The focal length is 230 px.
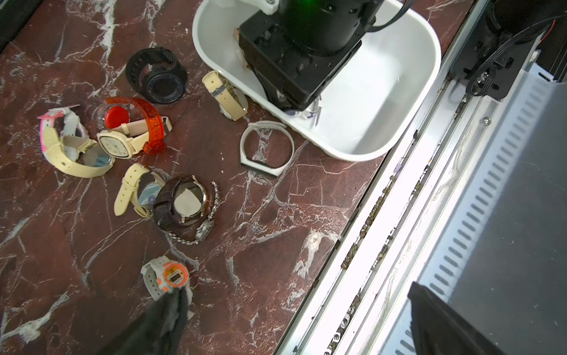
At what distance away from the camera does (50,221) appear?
0.308 metres

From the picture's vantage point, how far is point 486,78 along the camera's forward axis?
10.25 inches

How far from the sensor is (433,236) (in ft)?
0.855

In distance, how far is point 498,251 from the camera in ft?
0.823

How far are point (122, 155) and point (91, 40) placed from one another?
0.587ft

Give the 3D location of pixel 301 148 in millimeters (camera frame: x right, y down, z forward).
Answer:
(24, -34, 287)

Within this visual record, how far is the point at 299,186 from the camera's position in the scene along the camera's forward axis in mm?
283

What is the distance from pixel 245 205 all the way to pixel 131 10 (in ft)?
0.999

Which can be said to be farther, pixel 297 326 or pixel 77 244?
pixel 77 244

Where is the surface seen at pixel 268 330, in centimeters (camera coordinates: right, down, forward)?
(-1.6, 16.2, 27.2)

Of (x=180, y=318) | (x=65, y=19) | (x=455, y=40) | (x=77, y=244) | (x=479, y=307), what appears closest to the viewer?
(x=180, y=318)

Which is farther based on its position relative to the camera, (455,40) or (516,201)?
(455,40)

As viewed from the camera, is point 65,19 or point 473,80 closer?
point 473,80

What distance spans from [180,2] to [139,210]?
0.269 m

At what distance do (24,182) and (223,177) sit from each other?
258mm

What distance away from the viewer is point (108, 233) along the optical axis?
0.300 metres

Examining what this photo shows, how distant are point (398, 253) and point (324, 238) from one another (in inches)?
3.42

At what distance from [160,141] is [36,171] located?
6.86 inches

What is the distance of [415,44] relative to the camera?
0.234m

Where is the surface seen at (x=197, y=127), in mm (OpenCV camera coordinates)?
(-109, -60, 302)

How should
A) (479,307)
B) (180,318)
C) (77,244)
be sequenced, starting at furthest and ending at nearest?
(77,244), (479,307), (180,318)

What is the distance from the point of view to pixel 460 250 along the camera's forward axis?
25.6 centimetres

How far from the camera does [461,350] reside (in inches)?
2.59
